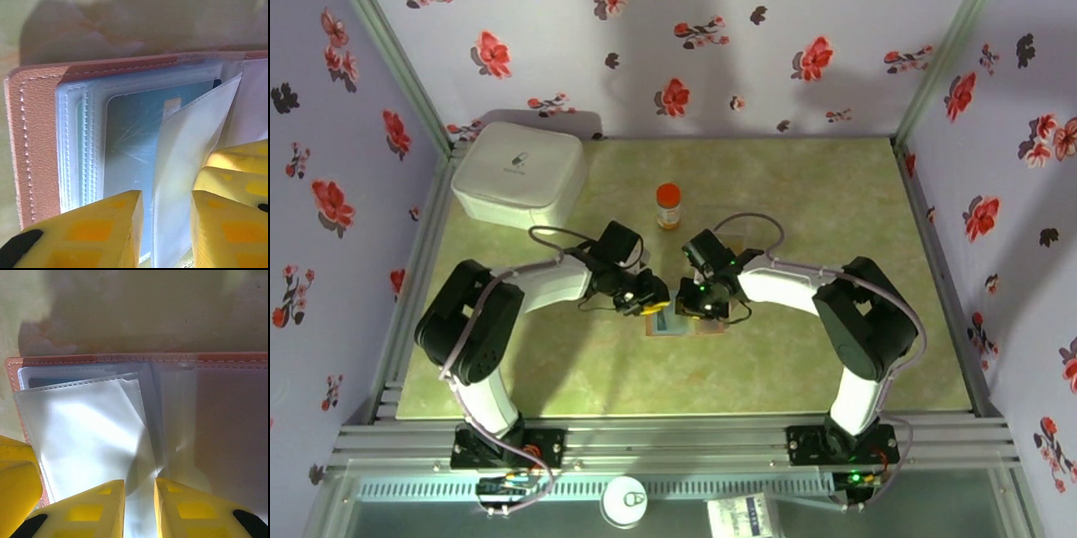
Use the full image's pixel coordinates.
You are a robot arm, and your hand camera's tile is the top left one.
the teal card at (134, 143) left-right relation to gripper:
Left.
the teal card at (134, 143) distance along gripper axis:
0.007 meters.
